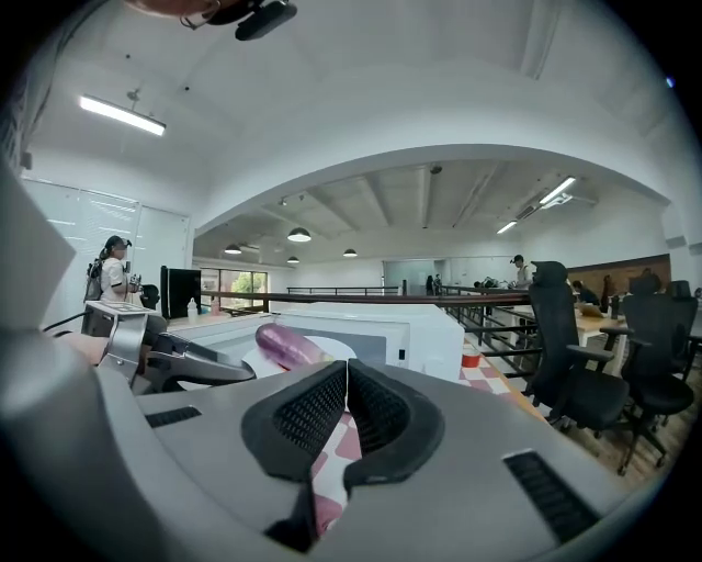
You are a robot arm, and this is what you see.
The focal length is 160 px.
the microwave near 384,329 camera depth: 31.6 cm
pixel 369,319 distance from lens: 32.8 cm
the eggplant near 287,347 depth: 19.6 cm
pixel 267,171 or pixel 342,168 farther away: pixel 267,171
how much farther pixel 229,161 is than pixel 333,323: 171.0 cm
sensor-to-pixel 472,157 distance: 102.3 cm
